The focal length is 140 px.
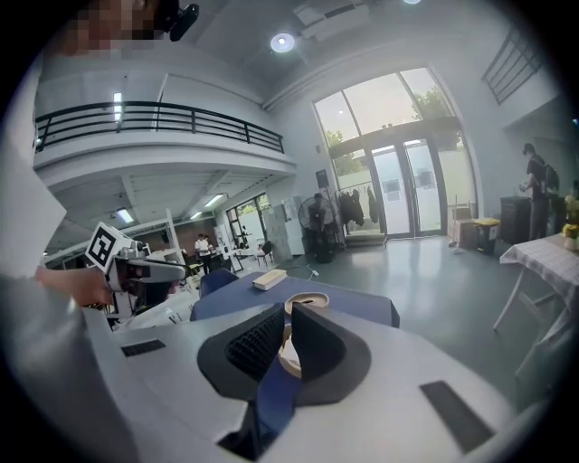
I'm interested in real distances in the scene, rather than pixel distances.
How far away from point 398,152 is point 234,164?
3.771 metres

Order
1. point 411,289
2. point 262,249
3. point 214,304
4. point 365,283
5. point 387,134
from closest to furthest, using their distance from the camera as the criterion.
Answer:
point 214,304
point 411,289
point 365,283
point 387,134
point 262,249

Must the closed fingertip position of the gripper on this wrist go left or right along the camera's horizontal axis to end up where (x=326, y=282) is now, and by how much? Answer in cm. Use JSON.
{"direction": "right", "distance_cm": 64.2}

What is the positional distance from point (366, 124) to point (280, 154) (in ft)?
7.989

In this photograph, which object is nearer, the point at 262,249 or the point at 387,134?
the point at 387,134

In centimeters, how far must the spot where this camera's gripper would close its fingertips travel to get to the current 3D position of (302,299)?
66.4

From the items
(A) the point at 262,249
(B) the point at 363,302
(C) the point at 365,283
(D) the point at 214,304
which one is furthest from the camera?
(A) the point at 262,249

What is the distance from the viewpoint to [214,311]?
757mm

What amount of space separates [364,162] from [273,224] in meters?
3.178

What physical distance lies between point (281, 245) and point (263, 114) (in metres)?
4.215

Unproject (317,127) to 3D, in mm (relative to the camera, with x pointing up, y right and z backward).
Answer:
(2950, 800, -3150)

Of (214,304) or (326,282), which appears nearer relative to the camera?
(214,304)

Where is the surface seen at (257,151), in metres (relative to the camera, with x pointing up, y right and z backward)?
(1.822, -0.690, -2.665)

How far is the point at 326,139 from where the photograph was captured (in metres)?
3.310

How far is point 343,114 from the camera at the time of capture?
9.468 feet

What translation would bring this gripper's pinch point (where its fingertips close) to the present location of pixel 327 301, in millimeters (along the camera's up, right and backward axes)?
(-282, 202, -521)

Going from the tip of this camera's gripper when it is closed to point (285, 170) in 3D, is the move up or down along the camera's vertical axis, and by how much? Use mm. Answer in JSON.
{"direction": "up", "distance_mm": 1795}

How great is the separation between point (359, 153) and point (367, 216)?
1690mm

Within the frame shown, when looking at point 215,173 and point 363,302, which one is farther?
point 215,173

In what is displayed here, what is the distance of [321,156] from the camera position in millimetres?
3327

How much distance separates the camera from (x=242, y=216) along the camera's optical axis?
581.3 centimetres

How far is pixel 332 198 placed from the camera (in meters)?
3.454

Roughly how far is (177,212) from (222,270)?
5226mm

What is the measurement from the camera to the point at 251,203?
5382mm

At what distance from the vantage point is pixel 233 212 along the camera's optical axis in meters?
5.913

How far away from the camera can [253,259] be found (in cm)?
550.1

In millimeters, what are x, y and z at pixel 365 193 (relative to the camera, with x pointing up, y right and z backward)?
(1032, 1947, -3103)
